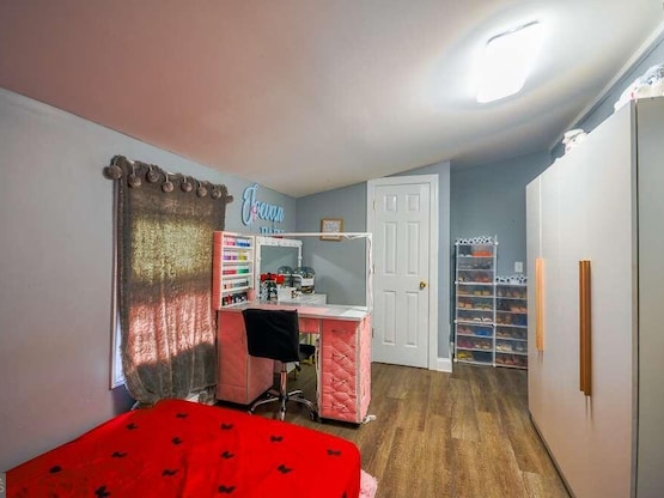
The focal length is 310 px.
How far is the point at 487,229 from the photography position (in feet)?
14.1

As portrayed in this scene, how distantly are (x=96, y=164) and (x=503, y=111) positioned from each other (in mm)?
2951

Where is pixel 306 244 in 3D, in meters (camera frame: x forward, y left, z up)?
(4.25, 0.37, 0.06)

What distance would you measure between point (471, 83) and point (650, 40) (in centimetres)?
106

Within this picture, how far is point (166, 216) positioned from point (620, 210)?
2.49 metres

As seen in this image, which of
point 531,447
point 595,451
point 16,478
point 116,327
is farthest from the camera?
point 531,447

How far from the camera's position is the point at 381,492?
172 centimetres

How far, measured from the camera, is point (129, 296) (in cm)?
187

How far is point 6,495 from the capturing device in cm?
106

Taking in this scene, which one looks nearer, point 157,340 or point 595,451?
point 595,451

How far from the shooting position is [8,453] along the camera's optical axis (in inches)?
53.1

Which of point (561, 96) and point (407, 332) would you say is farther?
point (407, 332)

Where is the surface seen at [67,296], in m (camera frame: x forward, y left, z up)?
(1.58, 1.45, -0.26)

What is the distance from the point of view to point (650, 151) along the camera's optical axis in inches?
47.2

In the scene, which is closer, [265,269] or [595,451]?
[595,451]

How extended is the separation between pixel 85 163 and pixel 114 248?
515 mm

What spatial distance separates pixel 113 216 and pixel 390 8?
1859mm

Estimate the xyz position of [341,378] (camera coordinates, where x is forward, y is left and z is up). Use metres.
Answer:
(2.36, -0.06, -1.00)

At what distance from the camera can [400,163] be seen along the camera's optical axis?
3.52 metres

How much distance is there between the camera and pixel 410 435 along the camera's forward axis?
2.30 meters

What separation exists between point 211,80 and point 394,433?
258cm

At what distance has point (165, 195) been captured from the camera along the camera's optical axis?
6.99ft

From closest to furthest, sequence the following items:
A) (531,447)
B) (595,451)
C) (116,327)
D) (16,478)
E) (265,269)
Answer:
(16,478) < (595,451) < (116,327) < (531,447) < (265,269)
